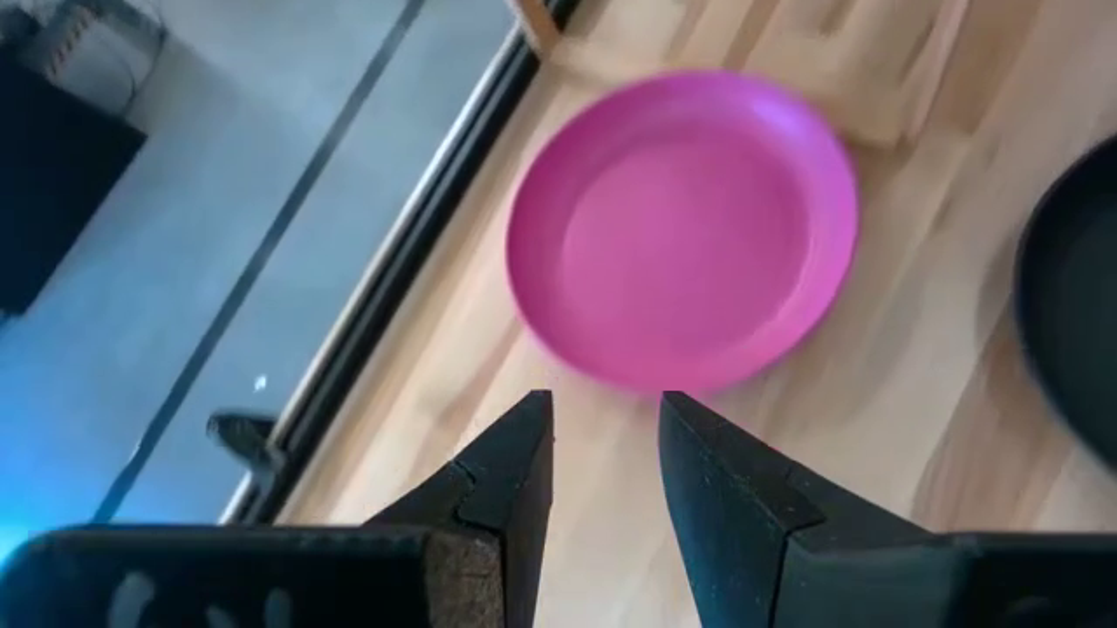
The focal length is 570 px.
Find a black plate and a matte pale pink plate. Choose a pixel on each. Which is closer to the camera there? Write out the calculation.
Black plate: pixel (1069, 243), depth ≈ 25.3 cm
Matte pale pink plate: pixel (685, 225), depth ≈ 33.3 cm
Compare the depths: 25.3 < 33.3
Closer to the camera: black plate
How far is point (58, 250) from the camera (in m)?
2.147
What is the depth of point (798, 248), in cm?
30.3
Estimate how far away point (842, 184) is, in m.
0.287
